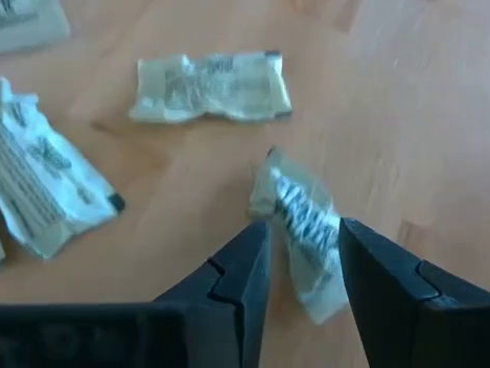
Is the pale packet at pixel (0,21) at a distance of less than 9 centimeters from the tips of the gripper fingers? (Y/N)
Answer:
N
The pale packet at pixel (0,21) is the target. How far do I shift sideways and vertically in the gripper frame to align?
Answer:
left: 11.5 centimeters and up: 6.6 centimeters
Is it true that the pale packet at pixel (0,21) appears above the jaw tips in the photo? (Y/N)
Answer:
Y
